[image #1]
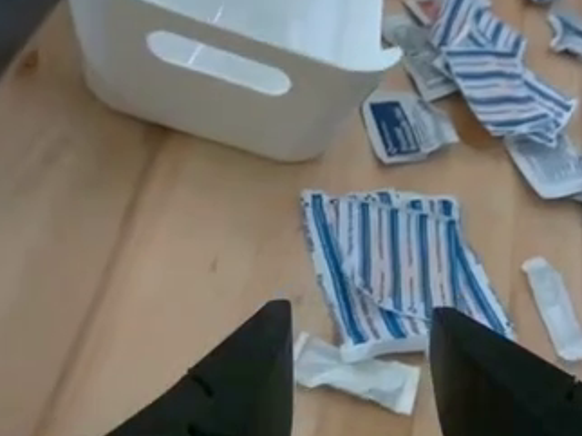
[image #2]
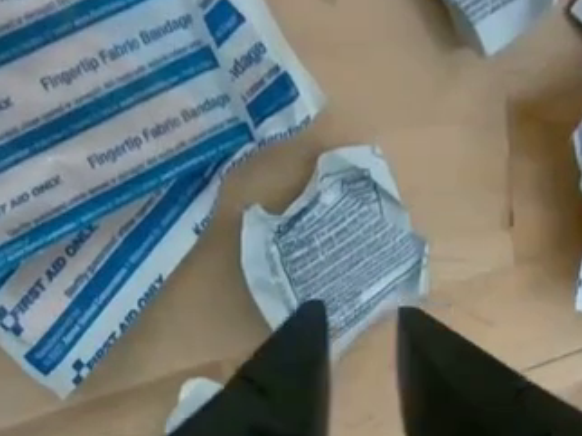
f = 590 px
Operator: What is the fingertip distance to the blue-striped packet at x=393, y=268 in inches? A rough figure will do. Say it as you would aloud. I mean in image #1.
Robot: seven inches
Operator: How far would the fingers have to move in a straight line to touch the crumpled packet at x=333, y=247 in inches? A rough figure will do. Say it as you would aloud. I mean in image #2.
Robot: one inch
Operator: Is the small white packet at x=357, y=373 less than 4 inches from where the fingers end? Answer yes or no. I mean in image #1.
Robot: no
